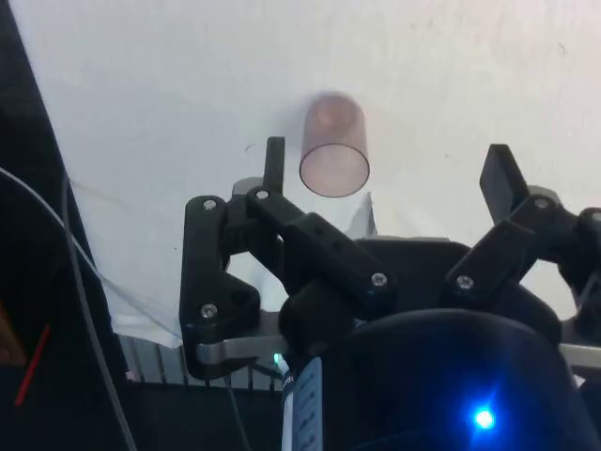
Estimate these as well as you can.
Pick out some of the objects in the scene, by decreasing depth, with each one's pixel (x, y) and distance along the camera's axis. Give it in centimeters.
red stick: [23, 388]; 104.3 cm
pink transparent cup: [334, 163]; 55.6 cm

